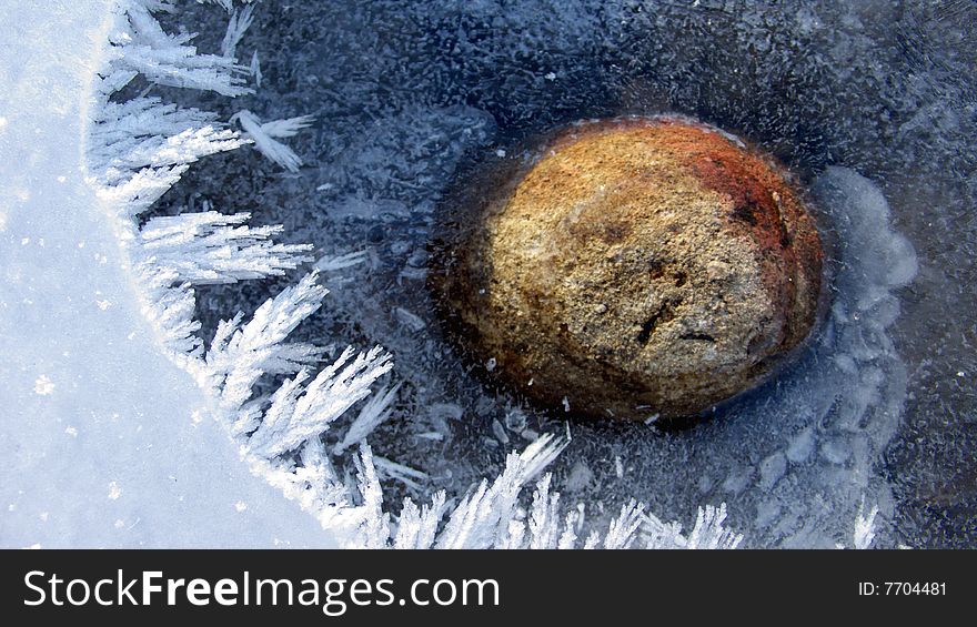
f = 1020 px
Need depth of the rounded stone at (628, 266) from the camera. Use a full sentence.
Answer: From the viewpoint of this photo, the rounded stone at (628, 266) is 20.1 in away.
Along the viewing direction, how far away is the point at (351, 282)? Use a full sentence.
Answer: Relative to the camera, the point at (351, 282) sits at a depth of 22.4 in.
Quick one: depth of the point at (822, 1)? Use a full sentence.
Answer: The estimated depth of the point at (822, 1) from the camera is 22.9 in.
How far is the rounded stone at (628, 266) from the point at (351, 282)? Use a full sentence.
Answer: The direct distance between the rounded stone at (628, 266) and the point at (351, 282) works out to 6.2 in.
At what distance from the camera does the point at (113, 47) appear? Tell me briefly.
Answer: The depth at the point at (113, 47) is 21.6 in.
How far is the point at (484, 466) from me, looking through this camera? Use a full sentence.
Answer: In this image, the depth of the point at (484, 466) is roughly 22.5 in.
